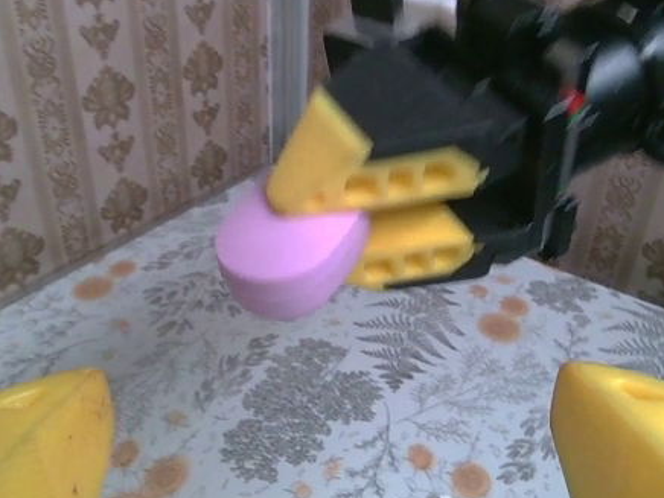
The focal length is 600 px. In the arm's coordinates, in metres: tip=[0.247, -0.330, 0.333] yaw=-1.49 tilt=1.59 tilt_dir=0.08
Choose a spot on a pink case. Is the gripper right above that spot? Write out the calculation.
Pink case: pixel (285, 255)
Going straight down, the gripper lands: below the image
Error right in the image ≈ -0.011 m
Error up in the image ≈ 0.081 m
Image right, in the arm's axes = (cos(yaw), sin(yaw)) = (cos(-1.49), sin(-1.49)) = (0.081, -0.997)
Image up, in the arm's axes = (-sin(yaw), cos(yaw)) = (0.997, 0.081)
Move = error right × image right + error up × image up = -0.011 × (0.081, -0.997) + 0.081 × (0.997, 0.081) = (0.080, 0.018) m
Goal = tip + move = (0.247, -0.330) + (0.080, 0.018) = (0.327, -0.312) m
Length of the move = √(0.080² + 0.018²) = 0.082 m
Lined up (within 0.02 m)? 0.082 ≥ 0.02, so no
